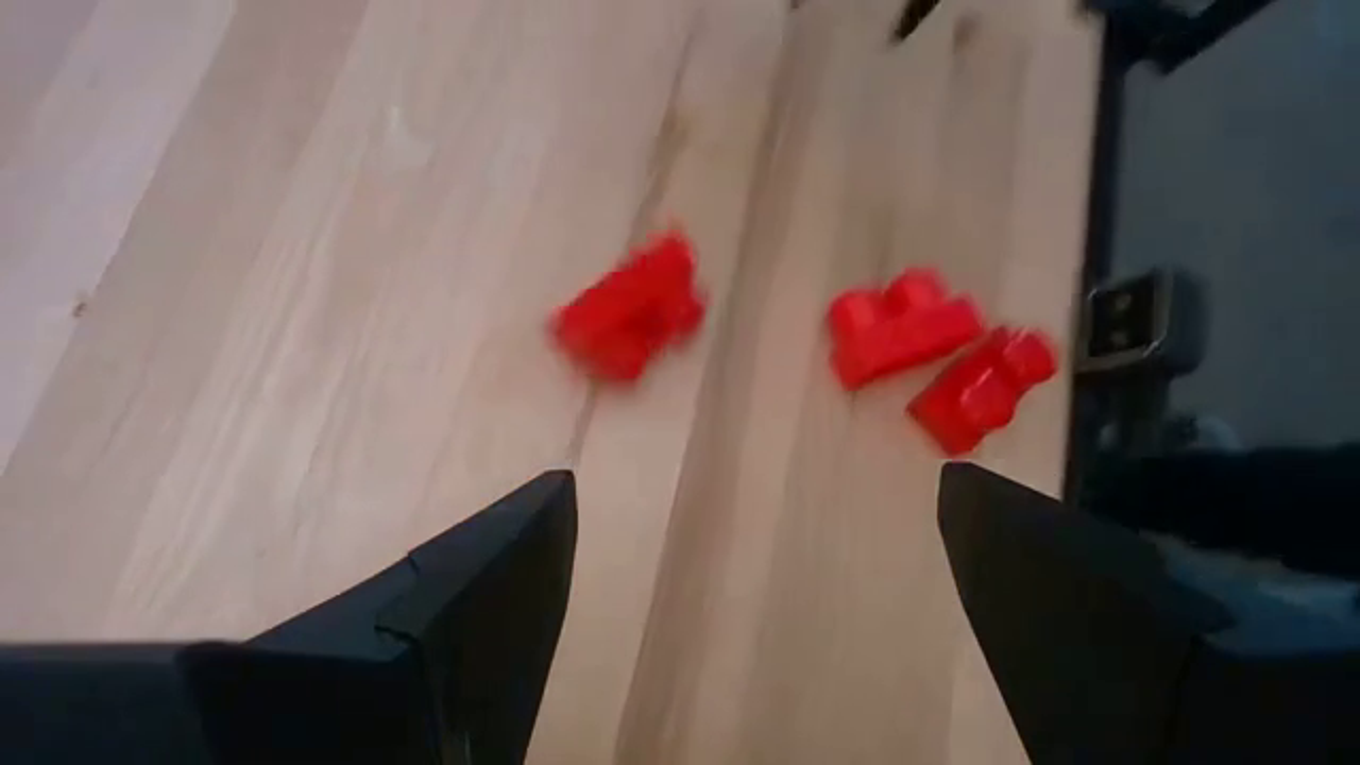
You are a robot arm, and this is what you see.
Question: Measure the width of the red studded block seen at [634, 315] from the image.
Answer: Around 0.04 m.

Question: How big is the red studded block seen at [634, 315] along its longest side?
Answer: Around 0.06 m.

